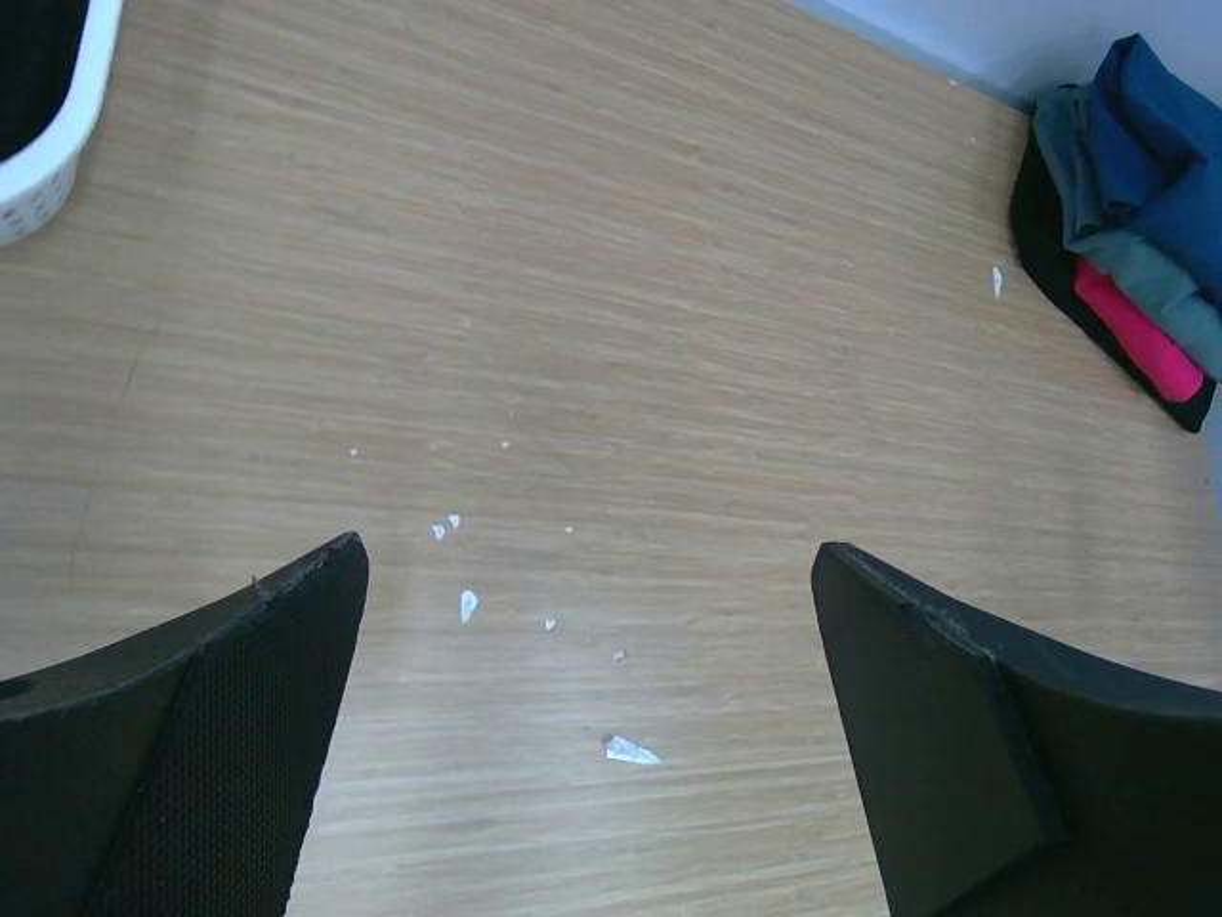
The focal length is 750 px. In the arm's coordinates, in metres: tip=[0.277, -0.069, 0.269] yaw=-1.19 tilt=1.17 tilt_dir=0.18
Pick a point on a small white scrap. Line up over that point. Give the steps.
Small white scrap: at (621, 749)
Where the gripper would land: (379, 613)
Error right in the picture ~ 0.136 m
Error up in the picture ~ -0.070 m
Picture right, in the arm's axes = (cos(yaw), sin(yaw)) = (cos(-1.19), sin(-1.19)) = (0.372, -0.928)
Picture up, in the arm's axes = (-sin(yaw), cos(yaw)) = (0.928, 0.372)
Move = error right * picture right + error up * picture up = 0.136 * (0.372, -0.928) + (-0.070) * (0.928, 0.372) = (-0.014, -0.152) m
Goal = tip + move = (0.277, -0.069) + (-0.014, -0.152) = (0.263, -0.221) m
Length of the move = sqrt((-0.014)**2 + (-0.152)**2) = 0.153 m
Lined up before the move (within 0.02 m)? 0.153 >= 0.02, so no
